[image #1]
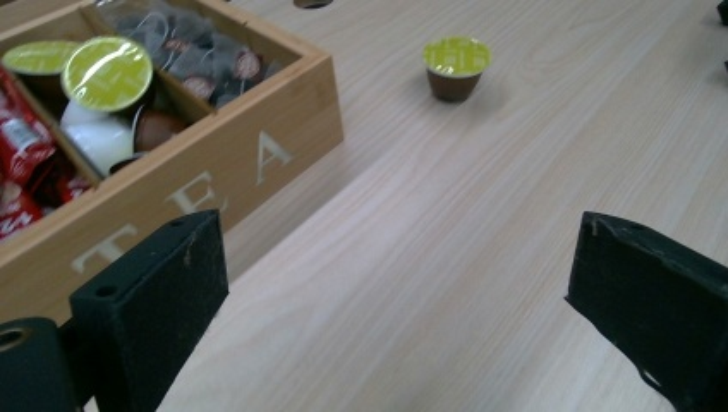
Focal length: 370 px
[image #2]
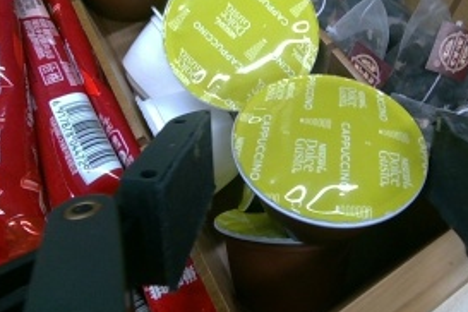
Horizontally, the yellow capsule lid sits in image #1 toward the left.
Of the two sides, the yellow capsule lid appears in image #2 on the right.
